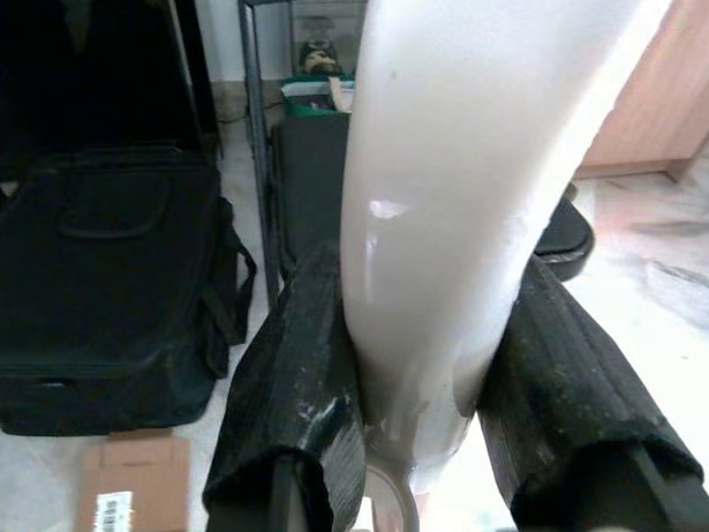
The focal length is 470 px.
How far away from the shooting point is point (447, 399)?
0.217ft

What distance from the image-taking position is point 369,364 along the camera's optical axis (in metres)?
0.063

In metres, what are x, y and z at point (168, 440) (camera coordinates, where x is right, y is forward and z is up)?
(-0.303, 0.765, -0.285)

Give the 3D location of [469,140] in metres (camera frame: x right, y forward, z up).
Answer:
(0.016, 0.066, 0.018)

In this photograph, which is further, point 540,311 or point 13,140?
point 13,140

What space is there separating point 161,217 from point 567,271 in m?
0.644

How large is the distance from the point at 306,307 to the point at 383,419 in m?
0.021

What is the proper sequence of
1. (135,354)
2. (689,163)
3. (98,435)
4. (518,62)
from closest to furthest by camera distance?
(518,62)
(135,354)
(98,435)
(689,163)

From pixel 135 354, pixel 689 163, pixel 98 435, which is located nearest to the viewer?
pixel 135 354

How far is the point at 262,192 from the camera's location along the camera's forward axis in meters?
0.623

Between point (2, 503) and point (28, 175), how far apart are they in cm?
55.1

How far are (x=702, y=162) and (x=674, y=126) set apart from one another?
0.291 m

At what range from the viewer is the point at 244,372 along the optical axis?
6.2 centimetres

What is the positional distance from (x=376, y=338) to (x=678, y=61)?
1.267m

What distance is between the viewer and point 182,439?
30.53 inches

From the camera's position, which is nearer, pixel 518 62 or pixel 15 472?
pixel 518 62

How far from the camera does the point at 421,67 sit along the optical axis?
64 millimetres

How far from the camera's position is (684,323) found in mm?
970

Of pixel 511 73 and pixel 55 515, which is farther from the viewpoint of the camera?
pixel 55 515

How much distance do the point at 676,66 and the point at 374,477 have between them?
126.6cm

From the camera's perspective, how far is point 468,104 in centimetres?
6.4

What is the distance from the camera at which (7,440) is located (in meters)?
0.776

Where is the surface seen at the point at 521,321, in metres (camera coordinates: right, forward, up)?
(0.023, 0.063, -0.007)
